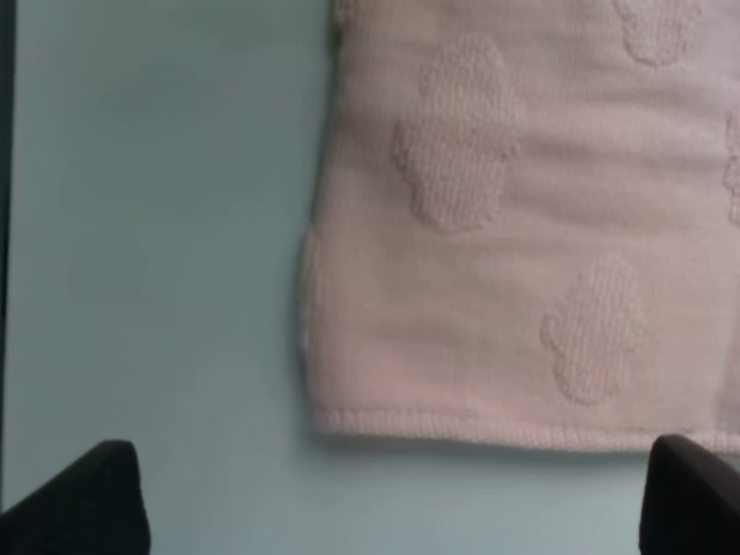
Quick check: fingertips to the pink towel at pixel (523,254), along the approach axis, how far? In m, please.
=> Approximately 0.065 m.
Is the pink towel on the gripper's right or left side?
=> Right.
Need the vertical delta between the gripper's pointing axis and the pink towel in end-effector coordinates. In m, please.
=> Up: 0.014 m.
